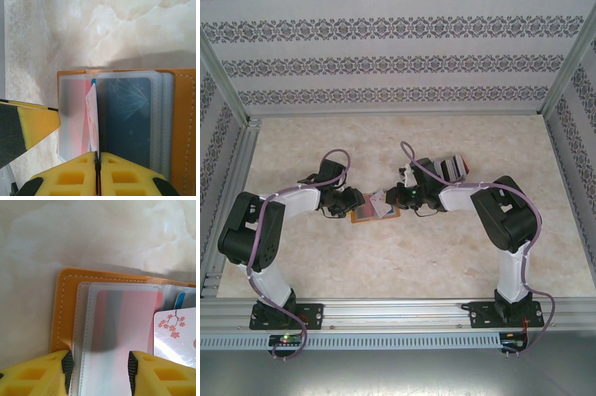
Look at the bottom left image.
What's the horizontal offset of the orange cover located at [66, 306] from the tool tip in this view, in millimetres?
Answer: 17 to the left
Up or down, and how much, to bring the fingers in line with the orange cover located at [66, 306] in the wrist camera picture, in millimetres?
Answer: 33 up
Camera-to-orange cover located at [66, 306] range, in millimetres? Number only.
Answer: 82
